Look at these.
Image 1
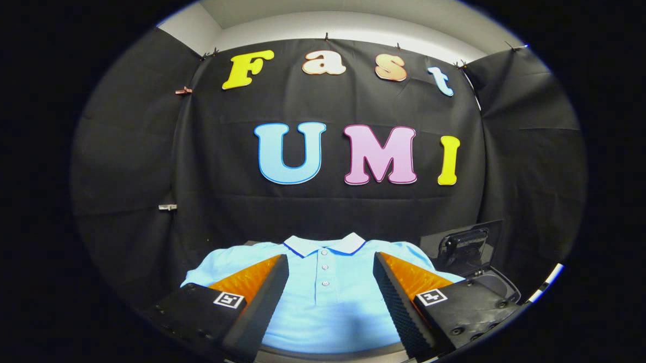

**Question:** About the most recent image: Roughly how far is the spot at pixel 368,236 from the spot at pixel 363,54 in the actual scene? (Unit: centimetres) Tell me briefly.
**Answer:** About 115.3cm, straight-line.

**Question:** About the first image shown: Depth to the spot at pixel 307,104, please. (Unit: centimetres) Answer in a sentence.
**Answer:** I'd say 77.7cm.

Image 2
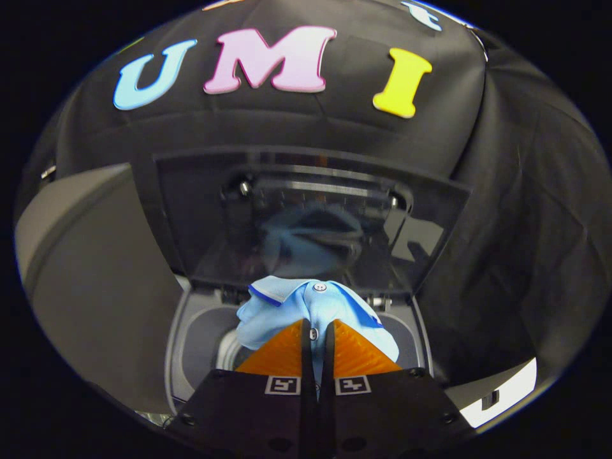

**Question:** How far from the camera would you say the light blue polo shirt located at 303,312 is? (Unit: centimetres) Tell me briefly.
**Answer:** 14.1cm.

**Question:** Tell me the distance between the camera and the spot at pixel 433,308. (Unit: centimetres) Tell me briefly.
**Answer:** About 71.4cm.

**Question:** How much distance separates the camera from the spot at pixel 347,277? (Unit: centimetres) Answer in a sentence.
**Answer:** I'd estimate 27.1cm.

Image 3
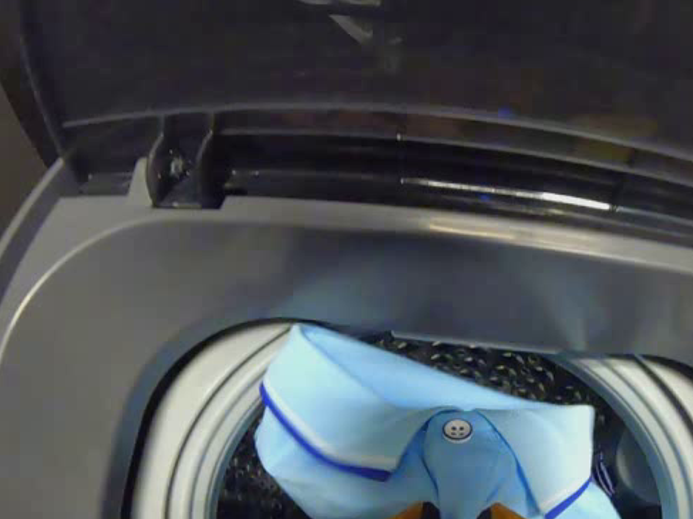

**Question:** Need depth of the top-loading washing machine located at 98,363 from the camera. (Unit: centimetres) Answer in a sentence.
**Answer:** I'd estimate 17.5cm.

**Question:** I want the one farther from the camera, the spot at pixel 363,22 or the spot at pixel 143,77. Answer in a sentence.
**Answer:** It's the spot at pixel 143,77.

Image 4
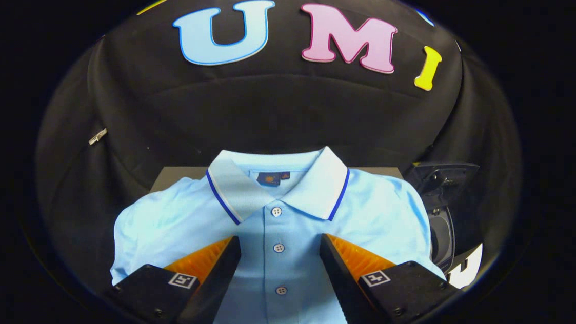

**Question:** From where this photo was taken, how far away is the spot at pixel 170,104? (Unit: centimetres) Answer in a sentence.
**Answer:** That's 49.3cm.

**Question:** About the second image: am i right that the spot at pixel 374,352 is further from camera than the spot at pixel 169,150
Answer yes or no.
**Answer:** No

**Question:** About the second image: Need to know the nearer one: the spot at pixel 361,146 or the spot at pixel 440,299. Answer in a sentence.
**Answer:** It's the spot at pixel 361,146.

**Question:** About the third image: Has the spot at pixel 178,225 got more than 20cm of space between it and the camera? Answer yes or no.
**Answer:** No

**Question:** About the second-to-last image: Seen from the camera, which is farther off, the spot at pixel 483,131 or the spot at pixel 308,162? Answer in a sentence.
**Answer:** The spot at pixel 308,162 is the farther one.

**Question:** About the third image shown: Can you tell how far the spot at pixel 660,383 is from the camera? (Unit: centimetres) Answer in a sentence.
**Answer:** I'd say 17.4cm.

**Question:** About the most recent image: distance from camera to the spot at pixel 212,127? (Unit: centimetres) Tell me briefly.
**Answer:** Maybe 60.9cm.

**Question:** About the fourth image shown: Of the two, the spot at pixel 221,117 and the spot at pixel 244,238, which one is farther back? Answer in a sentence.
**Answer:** The spot at pixel 221,117 lies farther out.

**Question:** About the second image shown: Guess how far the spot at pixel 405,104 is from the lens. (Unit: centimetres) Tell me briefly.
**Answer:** 47.7cm.

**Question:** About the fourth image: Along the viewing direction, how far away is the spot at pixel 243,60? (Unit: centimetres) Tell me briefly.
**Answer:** Close to 43.4cm.

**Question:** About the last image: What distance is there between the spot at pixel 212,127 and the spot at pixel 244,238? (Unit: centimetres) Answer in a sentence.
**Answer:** It's about 58.6cm.

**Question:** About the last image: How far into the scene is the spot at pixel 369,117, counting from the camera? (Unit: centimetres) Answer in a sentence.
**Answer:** The spot at pixel 369,117 sits about 64.2cm away.

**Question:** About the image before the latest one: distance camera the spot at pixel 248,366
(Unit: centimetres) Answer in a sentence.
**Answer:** The depth is 21.2cm.

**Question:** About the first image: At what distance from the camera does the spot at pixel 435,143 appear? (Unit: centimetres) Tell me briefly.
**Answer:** Close to 79.6cm.

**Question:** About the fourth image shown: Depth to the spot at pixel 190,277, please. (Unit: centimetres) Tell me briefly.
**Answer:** 5.7cm.

